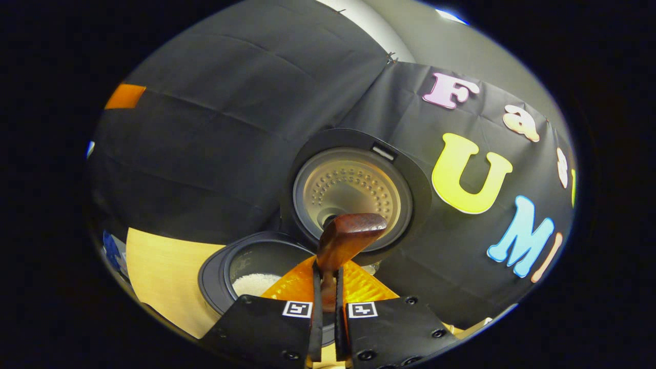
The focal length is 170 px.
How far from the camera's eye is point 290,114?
30.20 inches

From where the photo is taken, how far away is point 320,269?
104 millimetres

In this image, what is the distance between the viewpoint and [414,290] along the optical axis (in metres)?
0.481

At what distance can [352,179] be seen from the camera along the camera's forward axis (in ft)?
0.752

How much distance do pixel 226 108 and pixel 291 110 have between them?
13.51 inches

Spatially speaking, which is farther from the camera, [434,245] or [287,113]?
[287,113]

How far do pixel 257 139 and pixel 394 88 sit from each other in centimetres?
85.0

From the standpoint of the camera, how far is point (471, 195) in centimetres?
45.4

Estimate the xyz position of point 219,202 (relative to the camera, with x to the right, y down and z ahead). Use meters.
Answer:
(-0.562, 0.087, 0.699)

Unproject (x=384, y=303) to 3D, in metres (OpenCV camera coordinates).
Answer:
(0.027, 0.065, 0.059)

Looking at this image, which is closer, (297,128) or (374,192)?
(374,192)

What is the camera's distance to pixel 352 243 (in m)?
0.081

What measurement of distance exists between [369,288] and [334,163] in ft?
0.593

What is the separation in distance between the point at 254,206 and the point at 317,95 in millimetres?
791

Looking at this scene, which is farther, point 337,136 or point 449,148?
point 449,148

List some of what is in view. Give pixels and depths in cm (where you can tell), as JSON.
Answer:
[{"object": "pale wooden table", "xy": [158, 271]}, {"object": "rice cooker", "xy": [221, 271]}, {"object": "wooden spoon", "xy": [342, 241], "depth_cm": 7.9}]

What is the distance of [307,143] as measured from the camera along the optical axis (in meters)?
0.218

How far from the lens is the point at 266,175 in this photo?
0.826m
